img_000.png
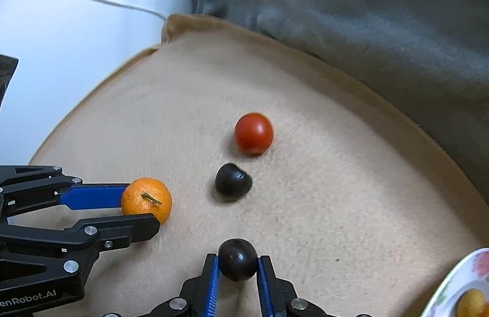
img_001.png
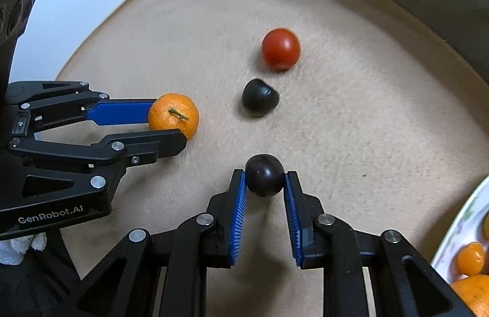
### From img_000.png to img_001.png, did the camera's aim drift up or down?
down

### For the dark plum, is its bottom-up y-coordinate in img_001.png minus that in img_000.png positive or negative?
positive

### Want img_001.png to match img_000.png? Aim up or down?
up

